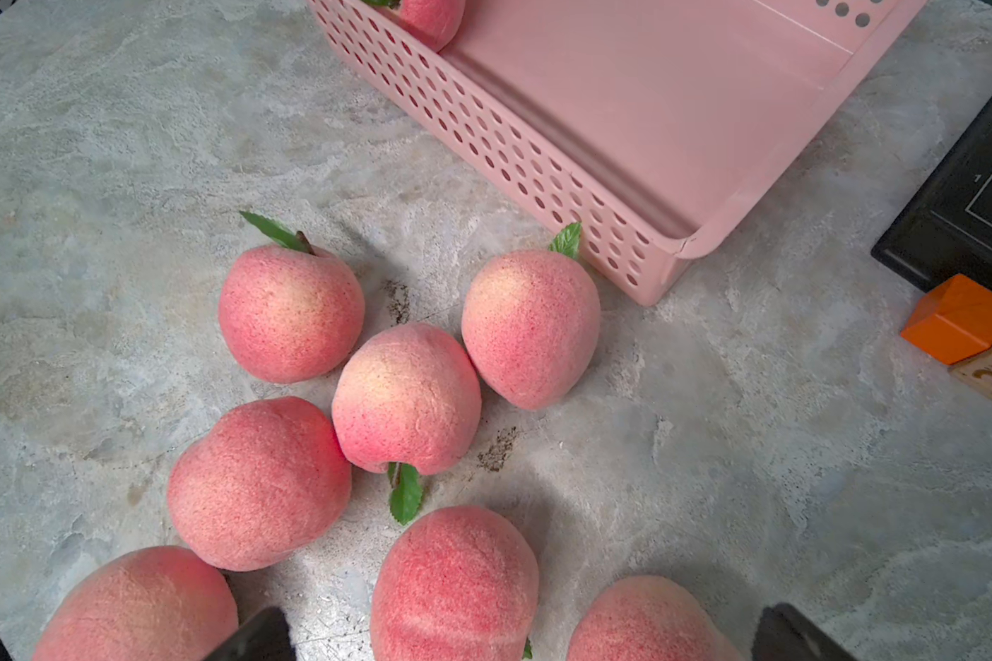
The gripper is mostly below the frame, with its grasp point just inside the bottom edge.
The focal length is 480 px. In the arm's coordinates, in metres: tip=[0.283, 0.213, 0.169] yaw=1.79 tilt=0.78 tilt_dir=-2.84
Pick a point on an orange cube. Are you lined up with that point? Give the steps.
Orange cube: at (957, 319)
Going straight down, the gripper lands at: (533, 573)
Error right in the image: about 0.218 m
Error up in the image: about 0.116 m
Image right, in the arm's axes = (cos(yaw), sin(yaw)) = (cos(1.79), sin(1.79)) = (-0.217, 0.976)
Image up, in the arm's axes = (-sin(yaw), cos(yaw)) = (-0.976, -0.217)
Move = error right * image right + error up * image up = 0.218 * (-0.217, 0.976) + 0.116 * (-0.976, -0.217) = (-0.161, 0.188) m
Target = tip + move = (0.283, 0.213) + (-0.161, 0.188) = (0.122, 0.401) m
Length of the move = sqrt((-0.161)^2 + 0.188^2) = 0.248 m
Lined up (within 0.02 m)? 0.248 >= 0.02, so no
